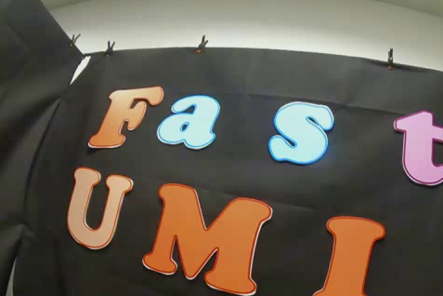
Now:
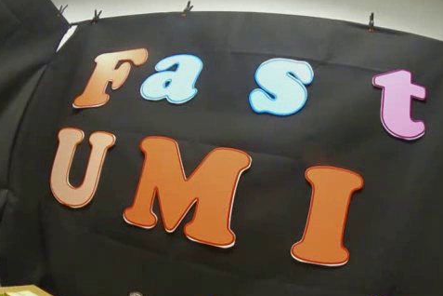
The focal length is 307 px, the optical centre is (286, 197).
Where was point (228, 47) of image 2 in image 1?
[246, 88]
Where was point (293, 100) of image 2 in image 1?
[314, 147]
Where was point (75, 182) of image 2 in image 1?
[93, 224]
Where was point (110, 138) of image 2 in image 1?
[128, 182]
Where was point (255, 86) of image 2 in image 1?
[275, 132]
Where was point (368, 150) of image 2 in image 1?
[389, 197]
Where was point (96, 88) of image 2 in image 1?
[111, 128]
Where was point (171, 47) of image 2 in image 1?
[187, 87]
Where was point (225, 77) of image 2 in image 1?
[243, 122]
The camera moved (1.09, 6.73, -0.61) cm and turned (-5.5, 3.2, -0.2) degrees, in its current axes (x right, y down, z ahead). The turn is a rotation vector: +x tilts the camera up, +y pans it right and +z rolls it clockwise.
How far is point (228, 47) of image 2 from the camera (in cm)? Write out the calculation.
Same point in image 1: (246, 88)
Lens distortion: too large to triangulate
Depth by eye ≈ 83.5 cm
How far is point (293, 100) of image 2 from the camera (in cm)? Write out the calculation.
Same point in image 1: (314, 147)
Lens distortion: too large to triangulate
Depth by eye ≈ 78.3 cm
